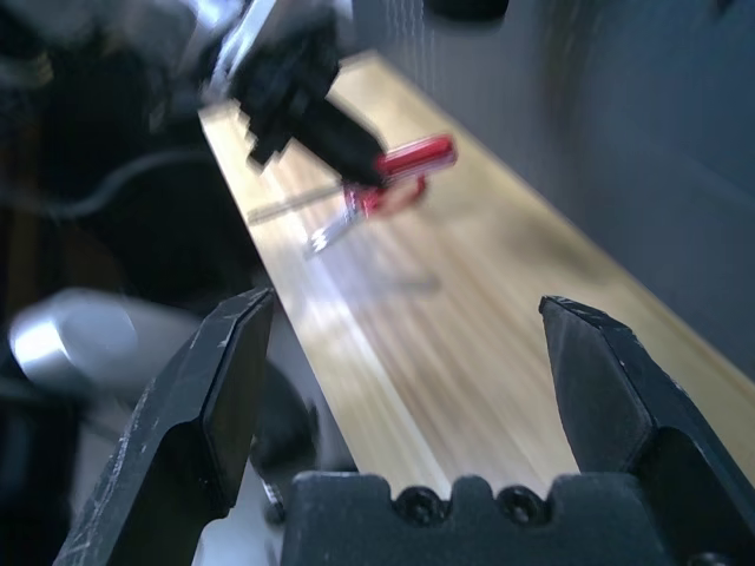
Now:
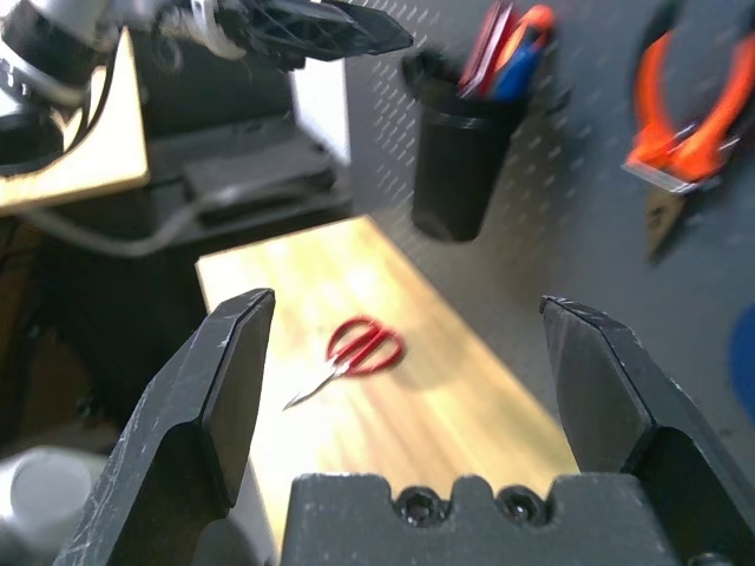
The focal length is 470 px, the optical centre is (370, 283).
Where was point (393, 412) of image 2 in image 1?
[418, 242]
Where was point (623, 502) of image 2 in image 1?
on the gripper
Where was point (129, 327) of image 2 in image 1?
[146, 203]
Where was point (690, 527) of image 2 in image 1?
on the gripper
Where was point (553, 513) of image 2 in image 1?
on the gripper
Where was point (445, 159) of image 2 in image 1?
out of view
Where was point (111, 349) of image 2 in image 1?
[133, 227]
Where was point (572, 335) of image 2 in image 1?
on the gripper
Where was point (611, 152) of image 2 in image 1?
out of view
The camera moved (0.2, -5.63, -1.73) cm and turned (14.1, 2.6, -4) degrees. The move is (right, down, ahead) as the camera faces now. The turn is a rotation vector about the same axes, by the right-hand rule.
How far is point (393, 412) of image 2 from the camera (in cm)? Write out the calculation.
Match in image 1: (418, 242)
Lens distortion: small
Without the rotation = (418, 242) rotated by (-14.1, -2.6, 4) degrees = (395, 361)
Parallax in y = 361 - 412 = -51 px
Pixels from centre = 361 - 283 = 78 px
Depth = (focal length × move down - pixels from centre × move ahead) / parallax = (470 × (-5.63) - 78 × (-1.73)) / (-51) = (-2646.1 - (-134.94)) / (-51) = -2511.16 / (-51) = 49.2 cm
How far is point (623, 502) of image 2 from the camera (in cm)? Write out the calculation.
Match in image 1: it moves with the camera, so can't triangulate
Depth ≈ 5.9 cm
